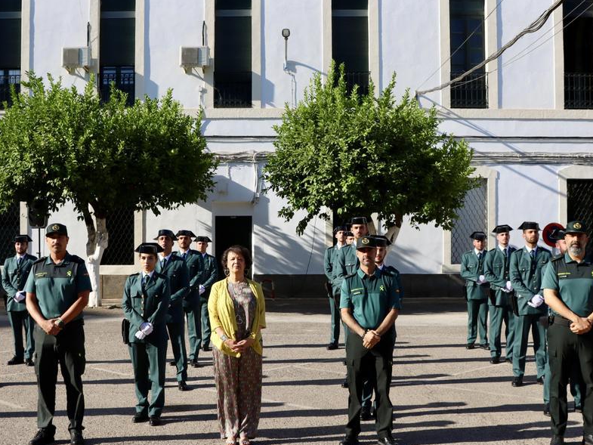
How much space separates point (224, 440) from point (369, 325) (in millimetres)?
1611

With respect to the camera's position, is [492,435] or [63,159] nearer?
[492,435]

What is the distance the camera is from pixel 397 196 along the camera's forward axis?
17144mm

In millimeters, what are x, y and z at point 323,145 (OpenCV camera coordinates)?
(616, -1751, 17422)

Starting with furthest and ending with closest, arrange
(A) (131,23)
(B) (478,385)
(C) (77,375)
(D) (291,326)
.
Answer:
1. (A) (131,23)
2. (D) (291,326)
3. (B) (478,385)
4. (C) (77,375)

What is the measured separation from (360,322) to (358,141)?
1089 cm

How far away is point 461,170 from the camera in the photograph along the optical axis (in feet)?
59.9

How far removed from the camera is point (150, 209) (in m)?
20.1

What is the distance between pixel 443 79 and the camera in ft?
72.0

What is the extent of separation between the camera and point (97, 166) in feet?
54.8

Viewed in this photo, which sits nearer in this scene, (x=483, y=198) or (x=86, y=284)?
(x=86, y=284)

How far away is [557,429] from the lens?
21.3 ft

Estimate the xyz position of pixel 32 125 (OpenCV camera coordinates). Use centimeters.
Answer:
(-590, -218, 1695)

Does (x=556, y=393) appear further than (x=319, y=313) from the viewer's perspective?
No

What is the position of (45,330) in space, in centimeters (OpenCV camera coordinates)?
(-214, 92, 646)

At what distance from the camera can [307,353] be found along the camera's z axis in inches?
474

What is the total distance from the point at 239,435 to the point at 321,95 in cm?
1259

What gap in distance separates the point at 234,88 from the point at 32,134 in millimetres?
6860

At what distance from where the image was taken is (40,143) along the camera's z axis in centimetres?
1647

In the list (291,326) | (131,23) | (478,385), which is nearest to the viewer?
(478,385)

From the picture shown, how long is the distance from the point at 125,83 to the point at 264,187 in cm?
505

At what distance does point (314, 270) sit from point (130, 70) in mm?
7832

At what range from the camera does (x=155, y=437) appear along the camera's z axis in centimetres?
677
